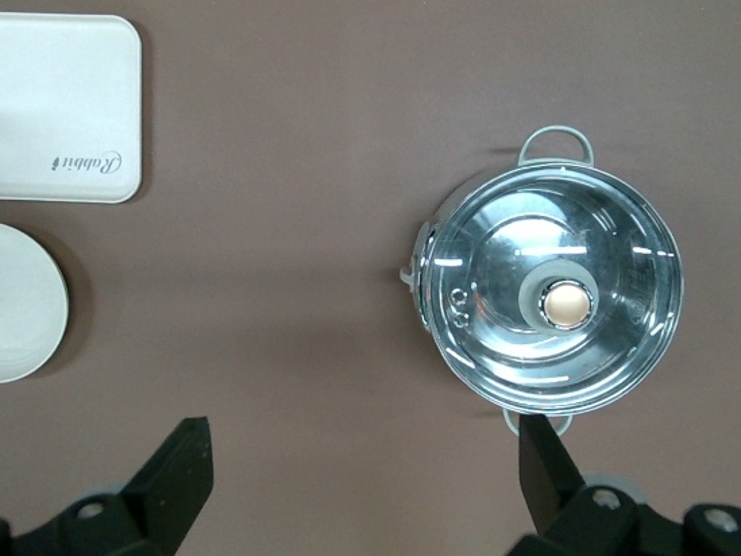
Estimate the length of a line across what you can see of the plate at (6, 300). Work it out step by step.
Actual size ≈ 18.6 cm
Edges: (17, 230), (17, 379)
Size in the image = 379 - 230 = 149 px
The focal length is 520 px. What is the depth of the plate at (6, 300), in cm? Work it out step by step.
Depth = focal length * actual size / size in the image = 520 * 18.6 / 149 = 64.9 cm
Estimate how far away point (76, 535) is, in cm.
9.7
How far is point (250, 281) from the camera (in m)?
0.64
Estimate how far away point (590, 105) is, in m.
0.60
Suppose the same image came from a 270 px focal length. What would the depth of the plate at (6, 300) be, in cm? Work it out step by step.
Depth = focal length * actual size / size in the image = 270 * 18.6 / 149 = 33.7 cm
